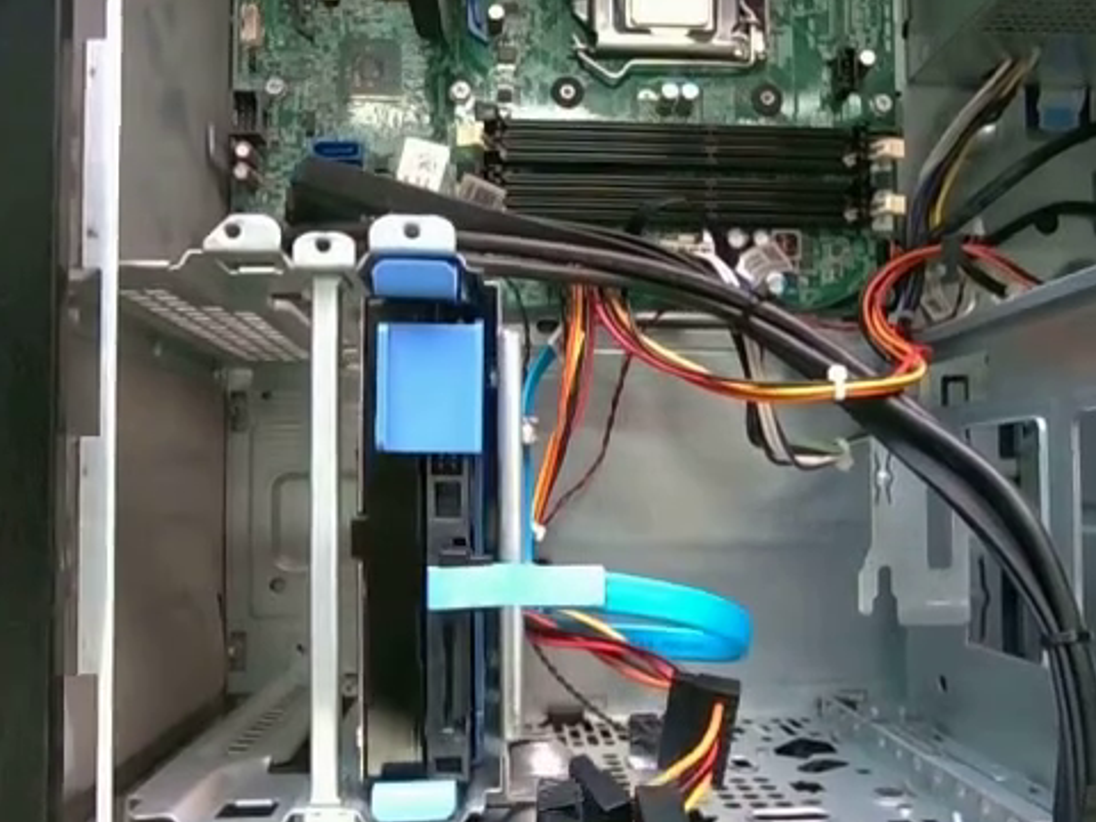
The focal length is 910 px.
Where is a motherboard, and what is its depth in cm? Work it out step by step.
Location: (672, 71)
Edge pixels: (234, 107), (893, 107)
Span in pixels = 893 - 234 = 659 px
True span: about 24.2 cm
Distance from the camera = focal length * true span / span in pixels = 910 * 24.2 / 659 = 33.4 cm
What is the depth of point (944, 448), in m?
0.241
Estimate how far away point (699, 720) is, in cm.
19.3
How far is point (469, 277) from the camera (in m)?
0.188
